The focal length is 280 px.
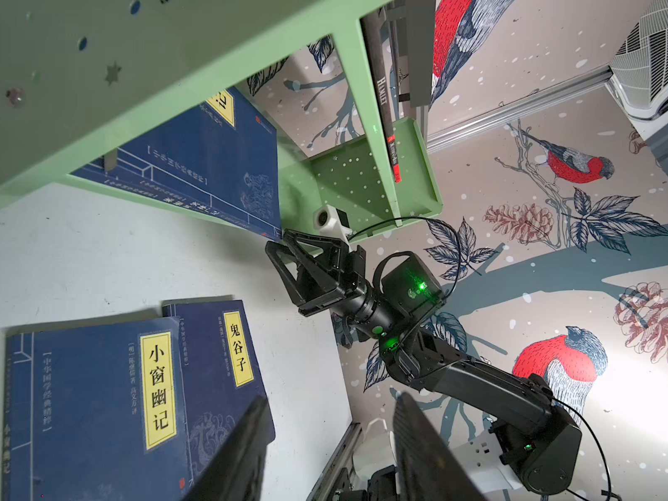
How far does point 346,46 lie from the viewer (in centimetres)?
10.7

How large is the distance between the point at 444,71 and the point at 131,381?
80.7cm

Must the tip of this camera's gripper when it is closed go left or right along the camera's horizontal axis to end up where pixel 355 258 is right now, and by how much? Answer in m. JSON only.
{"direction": "right", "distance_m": 0.029}

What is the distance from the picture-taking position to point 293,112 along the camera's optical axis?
0.68 m

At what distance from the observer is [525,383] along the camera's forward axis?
42.2cm

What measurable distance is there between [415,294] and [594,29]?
81.1cm

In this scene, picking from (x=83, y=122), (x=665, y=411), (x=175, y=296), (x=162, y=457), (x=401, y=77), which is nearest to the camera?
(x=83, y=122)

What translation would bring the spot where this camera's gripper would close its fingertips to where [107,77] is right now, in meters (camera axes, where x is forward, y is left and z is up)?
(0.015, 0.089, 0.114)

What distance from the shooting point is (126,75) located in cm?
10.8

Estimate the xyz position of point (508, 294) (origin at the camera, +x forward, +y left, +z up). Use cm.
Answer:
(78.3, -48.0, -11.2)

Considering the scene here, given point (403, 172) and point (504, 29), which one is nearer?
point (403, 172)

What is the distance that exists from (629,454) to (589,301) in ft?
1.08

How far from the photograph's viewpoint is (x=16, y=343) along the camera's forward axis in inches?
7.55

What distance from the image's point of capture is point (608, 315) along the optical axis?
708mm

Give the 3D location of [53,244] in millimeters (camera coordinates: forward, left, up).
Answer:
(231, 233, 5)

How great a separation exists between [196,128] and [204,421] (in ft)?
0.96

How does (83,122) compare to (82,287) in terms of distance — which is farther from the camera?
(82,287)

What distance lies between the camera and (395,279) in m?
0.37

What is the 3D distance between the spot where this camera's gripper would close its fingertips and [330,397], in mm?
670

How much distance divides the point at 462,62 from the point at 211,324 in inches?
29.60

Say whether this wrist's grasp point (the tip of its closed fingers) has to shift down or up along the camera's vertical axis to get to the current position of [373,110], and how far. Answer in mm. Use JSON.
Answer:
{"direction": "up", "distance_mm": 121}

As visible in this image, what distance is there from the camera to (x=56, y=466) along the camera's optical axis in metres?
0.20

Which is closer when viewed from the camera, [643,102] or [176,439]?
[176,439]

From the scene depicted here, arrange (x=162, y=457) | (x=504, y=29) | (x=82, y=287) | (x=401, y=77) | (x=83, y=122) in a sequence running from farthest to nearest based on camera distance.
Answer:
(x=504, y=29), (x=401, y=77), (x=162, y=457), (x=82, y=287), (x=83, y=122)

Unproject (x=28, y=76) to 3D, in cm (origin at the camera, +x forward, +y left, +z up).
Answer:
(12.5, 14.0, 7.5)

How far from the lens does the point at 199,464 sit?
30.4 cm

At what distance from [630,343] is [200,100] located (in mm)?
996
